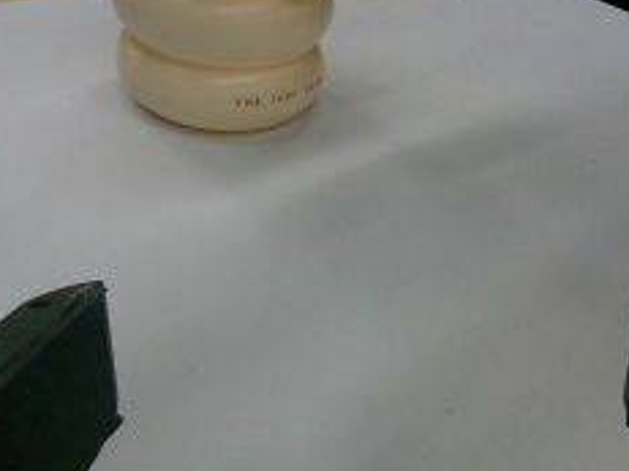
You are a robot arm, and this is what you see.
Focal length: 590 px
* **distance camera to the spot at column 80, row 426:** 81 millimetres
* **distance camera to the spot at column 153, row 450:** 160 millimetres
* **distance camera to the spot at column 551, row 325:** 218 millimetres
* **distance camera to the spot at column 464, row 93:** 355 millimetres
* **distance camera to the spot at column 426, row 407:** 183 millimetres
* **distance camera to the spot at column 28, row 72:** 306 millimetres
